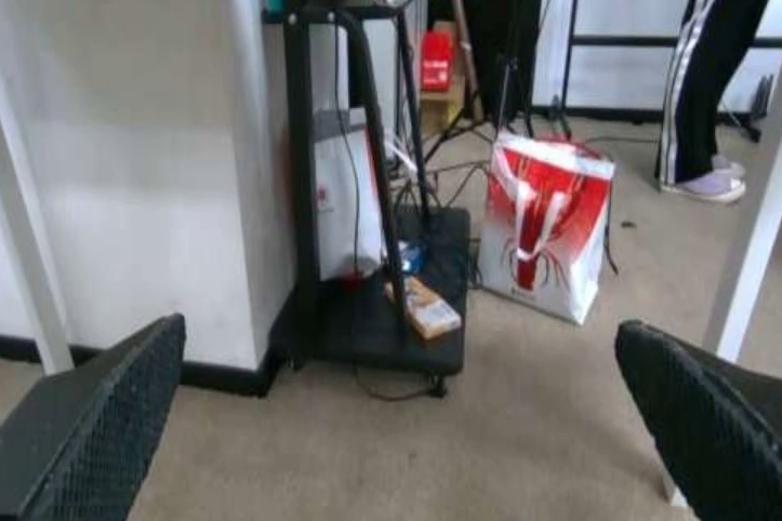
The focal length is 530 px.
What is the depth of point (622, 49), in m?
2.599
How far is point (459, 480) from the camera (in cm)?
94.2
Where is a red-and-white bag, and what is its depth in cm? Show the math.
Location: (541, 254)
Edge pixels: (483, 220), (603, 236)
Apparent span = √((603 − 483)² + (236 − 220)²) = 121 px
Real span ≈ 28.5 cm
Distance from the camera = focal length × real span ÷ apparent span = 530 × 28.5 ÷ 121 = 124.8 cm
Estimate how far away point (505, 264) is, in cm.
134.5
